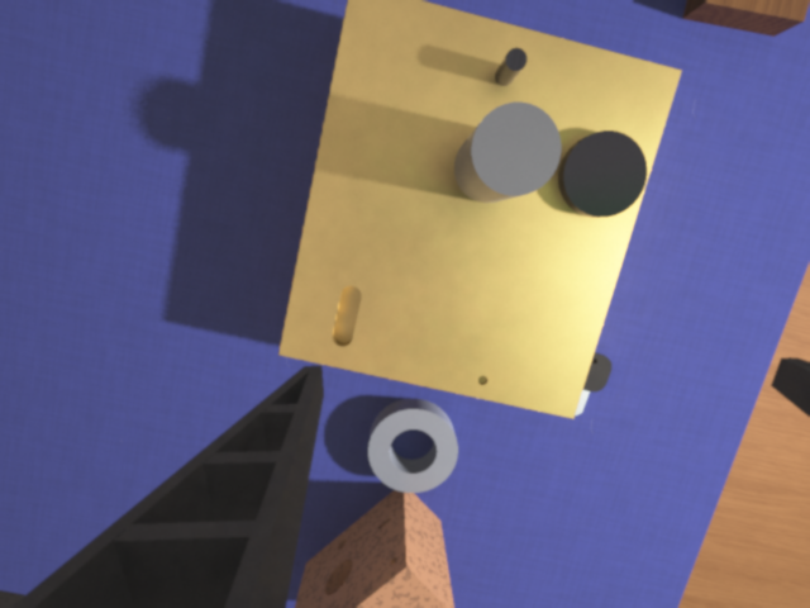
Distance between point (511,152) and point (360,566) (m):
0.253
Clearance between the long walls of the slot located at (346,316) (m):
0.012
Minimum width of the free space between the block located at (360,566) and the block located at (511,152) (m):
0.090
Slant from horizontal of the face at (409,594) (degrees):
0
